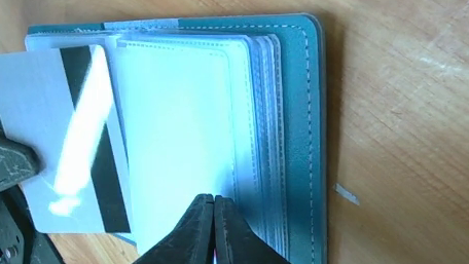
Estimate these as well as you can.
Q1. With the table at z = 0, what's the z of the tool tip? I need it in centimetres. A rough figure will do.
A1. 2 centimetres.

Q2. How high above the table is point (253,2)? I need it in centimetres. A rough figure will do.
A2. 0 centimetres.

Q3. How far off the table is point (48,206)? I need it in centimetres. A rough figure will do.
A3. 4 centimetres.

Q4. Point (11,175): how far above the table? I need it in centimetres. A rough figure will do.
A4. 5 centimetres.

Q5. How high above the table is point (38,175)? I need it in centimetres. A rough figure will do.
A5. 4 centimetres.

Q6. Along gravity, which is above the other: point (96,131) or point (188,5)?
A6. Point (96,131).

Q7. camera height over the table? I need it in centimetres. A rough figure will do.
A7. 11 centimetres.

